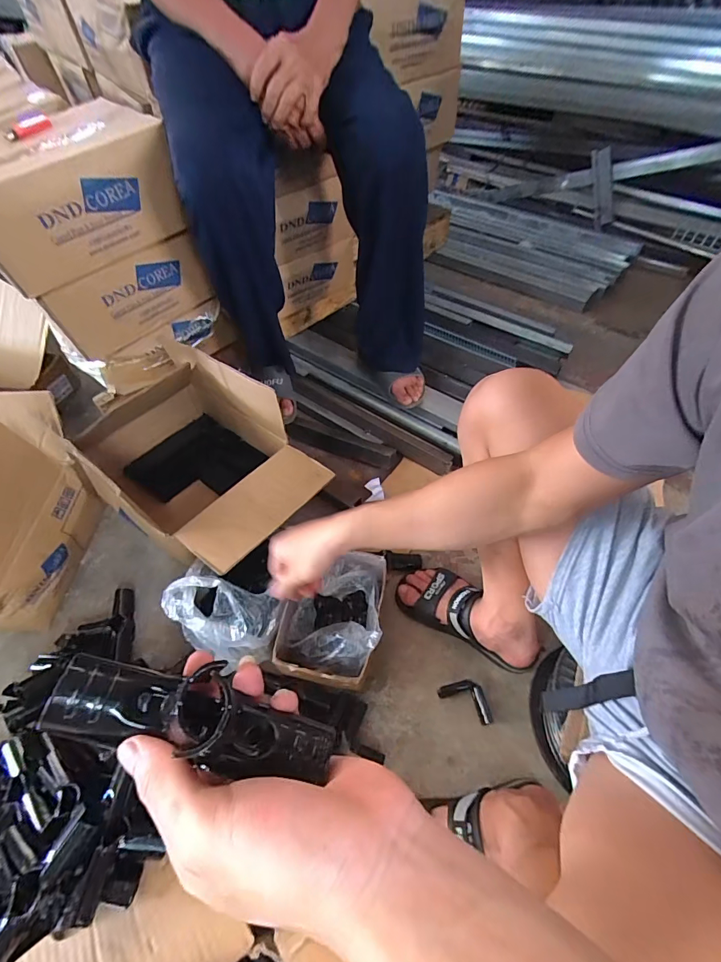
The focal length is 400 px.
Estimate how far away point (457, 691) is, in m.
0.619
